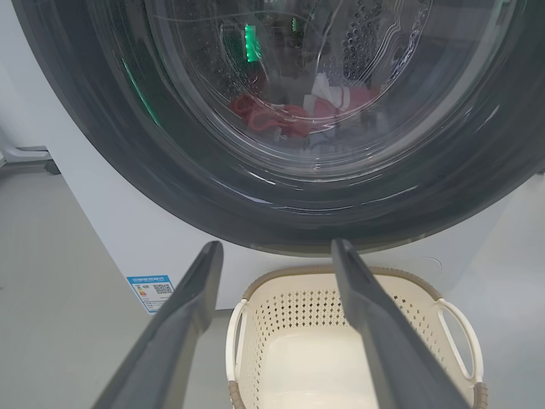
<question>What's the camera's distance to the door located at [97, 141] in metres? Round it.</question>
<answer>0.23 m</answer>
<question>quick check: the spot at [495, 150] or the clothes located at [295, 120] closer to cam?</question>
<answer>The spot at [495, 150]</answer>
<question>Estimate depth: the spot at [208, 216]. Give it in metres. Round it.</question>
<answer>0.29 m</answer>
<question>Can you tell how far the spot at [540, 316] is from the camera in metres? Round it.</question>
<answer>0.46 m</answer>
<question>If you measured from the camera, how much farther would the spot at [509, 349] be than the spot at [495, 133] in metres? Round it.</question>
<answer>0.18 m</answer>
